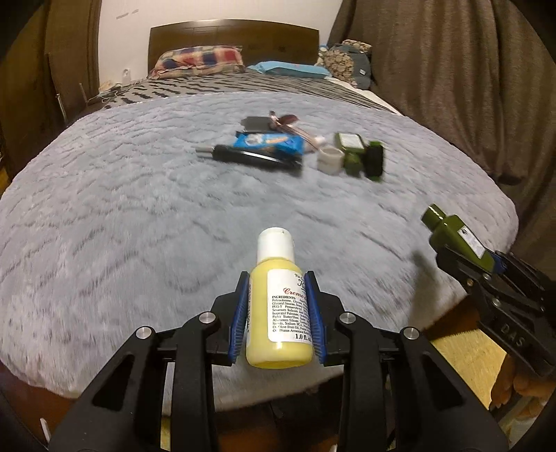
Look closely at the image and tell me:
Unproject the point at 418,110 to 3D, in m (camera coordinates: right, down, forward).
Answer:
(0.760, -0.620, 0.860)

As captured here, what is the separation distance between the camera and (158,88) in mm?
817

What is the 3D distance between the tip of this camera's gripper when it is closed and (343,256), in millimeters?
74

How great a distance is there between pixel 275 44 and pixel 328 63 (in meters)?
0.48

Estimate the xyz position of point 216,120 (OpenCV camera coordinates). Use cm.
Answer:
(-12.8, -21.2, 39.0)

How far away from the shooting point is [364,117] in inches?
22.50

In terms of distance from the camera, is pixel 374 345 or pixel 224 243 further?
pixel 224 243

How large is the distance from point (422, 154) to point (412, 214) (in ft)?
1.03

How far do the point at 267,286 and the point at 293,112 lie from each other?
48.4 cm

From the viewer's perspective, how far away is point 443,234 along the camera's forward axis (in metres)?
0.13

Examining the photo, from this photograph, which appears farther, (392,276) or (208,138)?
(208,138)

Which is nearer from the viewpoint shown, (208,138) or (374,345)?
(374,345)

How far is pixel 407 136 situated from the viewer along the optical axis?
52.5cm

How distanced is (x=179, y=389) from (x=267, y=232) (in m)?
0.10

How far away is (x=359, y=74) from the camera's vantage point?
1.27 metres

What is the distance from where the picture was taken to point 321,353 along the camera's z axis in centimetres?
6.4

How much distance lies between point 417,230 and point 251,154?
225mm

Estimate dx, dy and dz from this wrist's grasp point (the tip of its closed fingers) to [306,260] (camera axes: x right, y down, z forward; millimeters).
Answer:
(23, -5, 41)

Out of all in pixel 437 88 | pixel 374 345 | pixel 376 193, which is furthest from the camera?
pixel 437 88

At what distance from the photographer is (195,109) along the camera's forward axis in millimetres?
446

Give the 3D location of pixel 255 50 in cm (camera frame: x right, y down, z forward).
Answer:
(-19.3, -143.9, 134.6)

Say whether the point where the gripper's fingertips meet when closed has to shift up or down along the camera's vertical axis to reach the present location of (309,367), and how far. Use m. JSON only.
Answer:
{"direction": "down", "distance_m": 0.062}

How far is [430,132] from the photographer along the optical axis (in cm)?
67.3

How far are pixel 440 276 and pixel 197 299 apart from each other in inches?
9.18

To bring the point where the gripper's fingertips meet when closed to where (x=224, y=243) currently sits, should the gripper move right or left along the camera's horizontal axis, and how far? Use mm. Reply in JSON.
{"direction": "left", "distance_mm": 45}

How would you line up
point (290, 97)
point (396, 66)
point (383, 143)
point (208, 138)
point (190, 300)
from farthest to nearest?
point (396, 66), point (290, 97), point (383, 143), point (208, 138), point (190, 300)

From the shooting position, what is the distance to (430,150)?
47.7 cm
